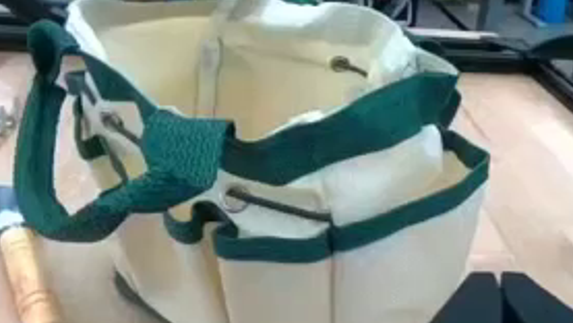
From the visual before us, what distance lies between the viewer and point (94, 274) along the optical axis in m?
0.386

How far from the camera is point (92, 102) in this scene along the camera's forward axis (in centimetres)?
26.8

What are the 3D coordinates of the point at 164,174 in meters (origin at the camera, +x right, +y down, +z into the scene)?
(-0.031, 0.004, 0.188)

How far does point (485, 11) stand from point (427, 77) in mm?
2468

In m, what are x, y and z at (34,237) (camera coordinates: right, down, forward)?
(-0.135, 0.042, 0.405)

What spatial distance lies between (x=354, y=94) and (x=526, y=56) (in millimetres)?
447

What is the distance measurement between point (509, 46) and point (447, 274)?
0.547 metres

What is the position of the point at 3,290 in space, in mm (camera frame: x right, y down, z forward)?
(-138, 65, 369)

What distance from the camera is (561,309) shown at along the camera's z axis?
84 mm

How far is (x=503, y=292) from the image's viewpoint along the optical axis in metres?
0.092

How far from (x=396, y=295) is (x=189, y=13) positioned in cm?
19.8

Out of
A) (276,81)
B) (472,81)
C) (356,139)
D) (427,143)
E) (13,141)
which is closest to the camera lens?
(356,139)

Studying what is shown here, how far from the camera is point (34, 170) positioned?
258mm

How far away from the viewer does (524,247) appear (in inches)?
16.37

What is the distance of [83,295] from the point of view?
0.368 metres

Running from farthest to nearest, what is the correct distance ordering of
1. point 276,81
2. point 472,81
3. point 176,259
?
point 472,81 → point 276,81 → point 176,259

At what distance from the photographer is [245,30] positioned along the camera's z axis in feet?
1.220

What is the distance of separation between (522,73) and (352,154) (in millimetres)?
576

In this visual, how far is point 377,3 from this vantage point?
2.303 metres

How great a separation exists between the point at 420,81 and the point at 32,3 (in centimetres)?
53.9

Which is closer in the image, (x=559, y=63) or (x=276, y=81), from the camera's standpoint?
(x=276, y=81)

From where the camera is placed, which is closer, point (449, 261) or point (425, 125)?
point (425, 125)
